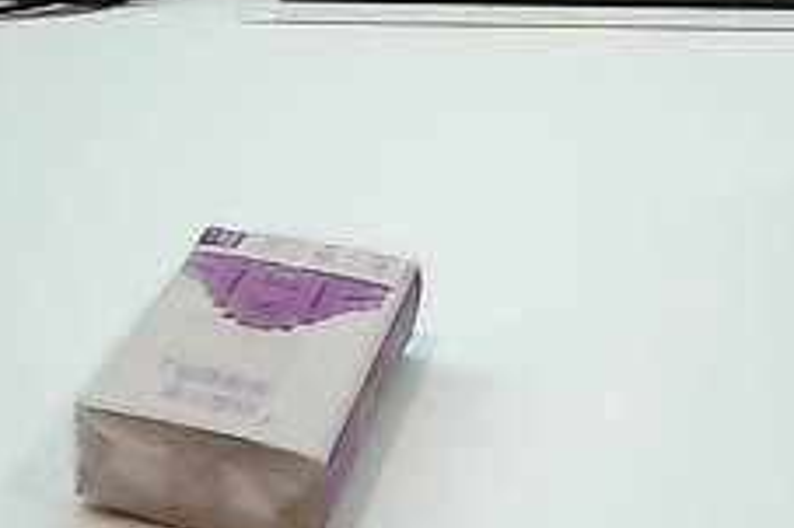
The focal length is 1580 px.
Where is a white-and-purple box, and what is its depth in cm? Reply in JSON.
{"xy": [253, 382], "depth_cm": 33.4}
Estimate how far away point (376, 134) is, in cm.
47.6
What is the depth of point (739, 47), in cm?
54.6
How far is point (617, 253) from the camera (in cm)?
43.0
